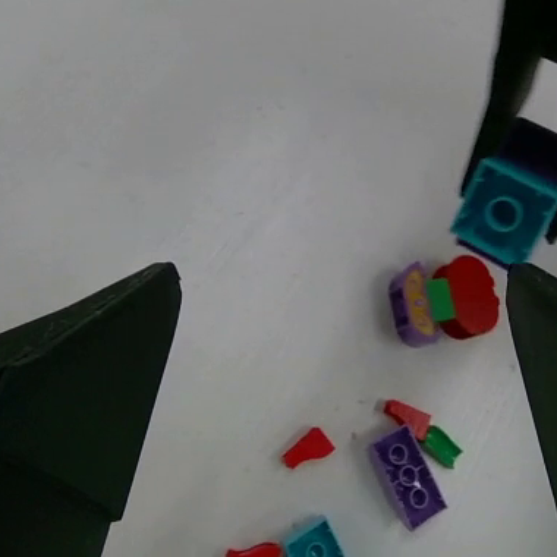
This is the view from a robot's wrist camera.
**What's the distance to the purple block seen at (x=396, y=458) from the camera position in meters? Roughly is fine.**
0.41

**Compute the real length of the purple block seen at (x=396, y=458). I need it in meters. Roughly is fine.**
0.06

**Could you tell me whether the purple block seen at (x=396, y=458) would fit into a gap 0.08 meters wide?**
yes

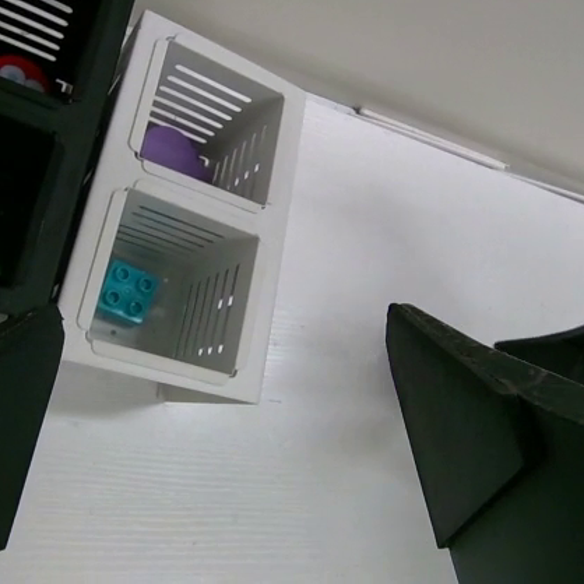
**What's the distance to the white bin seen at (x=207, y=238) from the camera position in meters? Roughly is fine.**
0.31

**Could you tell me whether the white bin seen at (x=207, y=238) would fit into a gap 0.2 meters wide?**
yes

